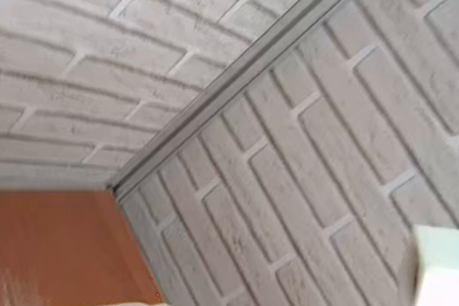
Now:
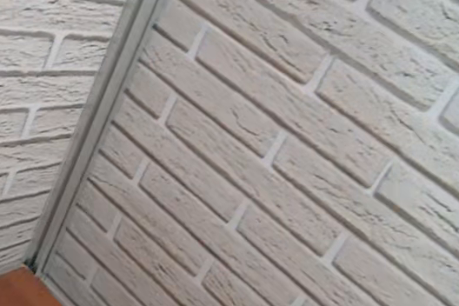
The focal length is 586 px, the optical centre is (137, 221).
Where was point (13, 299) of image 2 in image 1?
[94, 216]
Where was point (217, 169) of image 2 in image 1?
[331, 177]
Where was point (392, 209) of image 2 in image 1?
out of view
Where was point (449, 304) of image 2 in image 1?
out of view
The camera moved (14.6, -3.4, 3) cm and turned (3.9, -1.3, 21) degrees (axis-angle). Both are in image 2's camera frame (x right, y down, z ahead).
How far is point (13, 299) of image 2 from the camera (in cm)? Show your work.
Same point in image 1: (94, 216)
Lens distortion: small, but non-square pixels can throw off triangulation
Depth by eye ≈ 83.0 cm
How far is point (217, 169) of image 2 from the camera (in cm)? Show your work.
Same point in image 1: (331, 177)
Lens distortion: small
Without the rotation = (331, 177) rotated by (-3.9, 1.3, -21) degrees = (323, 147)
Disparity in x = 323 − 217 = 106 px
Pixels from centre = 323 − 137 = 186 px
Depth = (focal length × move right − pixels from centre × move ahead) / disparity = (586 × 14.6 − 186 × 3) / 106 = (8555.6 − 558) / 106 = 7997.6 / 106 = 75.4 cm
